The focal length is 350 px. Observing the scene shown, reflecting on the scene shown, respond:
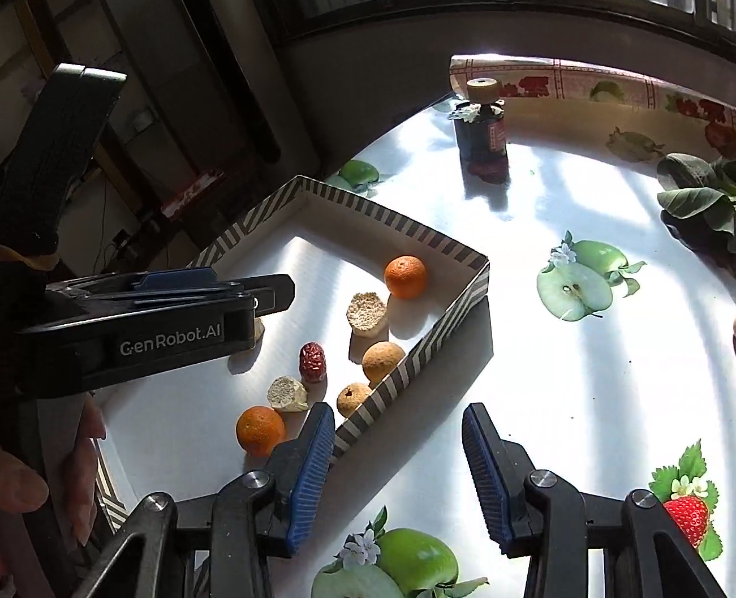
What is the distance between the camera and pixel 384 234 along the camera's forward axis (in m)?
0.290

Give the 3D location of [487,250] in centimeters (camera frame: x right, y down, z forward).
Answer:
(9.7, -4.1, 27.2)

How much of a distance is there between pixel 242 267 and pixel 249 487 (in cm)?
28.7

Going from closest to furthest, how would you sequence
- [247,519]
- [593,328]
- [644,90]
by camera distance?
[247,519]
[593,328]
[644,90]

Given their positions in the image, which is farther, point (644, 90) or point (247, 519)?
point (644, 90)

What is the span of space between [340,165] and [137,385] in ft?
6.479

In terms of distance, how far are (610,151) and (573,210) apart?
145 millimetres

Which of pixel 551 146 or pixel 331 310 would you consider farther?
pixel 551 146

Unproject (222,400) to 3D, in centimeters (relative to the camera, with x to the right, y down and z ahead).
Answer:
(-11.4, 7.6, 24.7)

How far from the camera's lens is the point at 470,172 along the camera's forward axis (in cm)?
34.8

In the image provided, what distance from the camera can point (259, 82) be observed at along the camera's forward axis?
147.3cm

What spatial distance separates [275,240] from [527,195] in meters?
0.251

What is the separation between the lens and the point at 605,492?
0.450ft

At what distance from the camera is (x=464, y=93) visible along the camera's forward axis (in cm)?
42.3

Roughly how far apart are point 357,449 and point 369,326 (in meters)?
0.082

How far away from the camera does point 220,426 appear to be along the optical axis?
0.765 ft

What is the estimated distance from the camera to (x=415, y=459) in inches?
7.39

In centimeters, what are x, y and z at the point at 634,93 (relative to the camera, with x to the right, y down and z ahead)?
(31.5, -26.3, 27.6)

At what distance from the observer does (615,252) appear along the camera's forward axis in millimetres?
231

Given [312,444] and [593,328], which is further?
[593,328]

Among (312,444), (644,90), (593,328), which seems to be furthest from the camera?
(644,90)

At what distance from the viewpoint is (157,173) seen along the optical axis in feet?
4.991

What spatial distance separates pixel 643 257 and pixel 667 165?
164 millimetres
